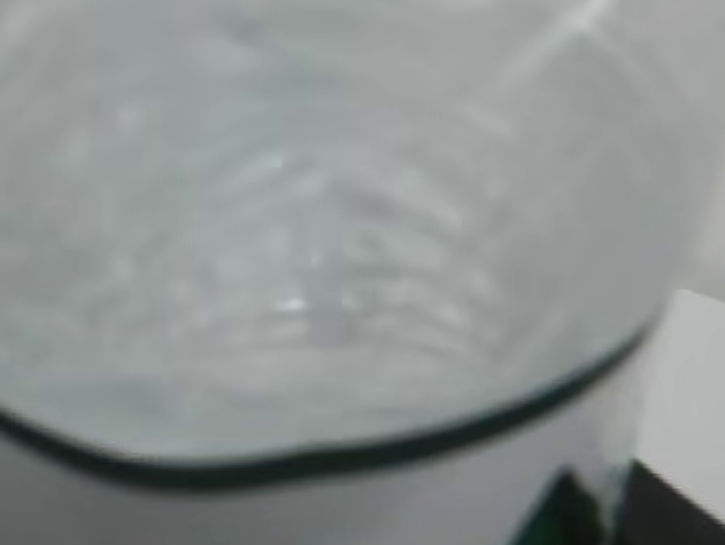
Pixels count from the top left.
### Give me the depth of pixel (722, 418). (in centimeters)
40.1 cm.

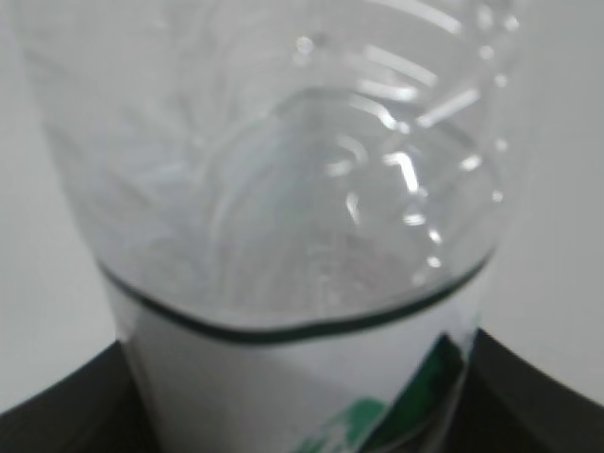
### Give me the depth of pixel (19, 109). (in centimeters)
26.4 cm.

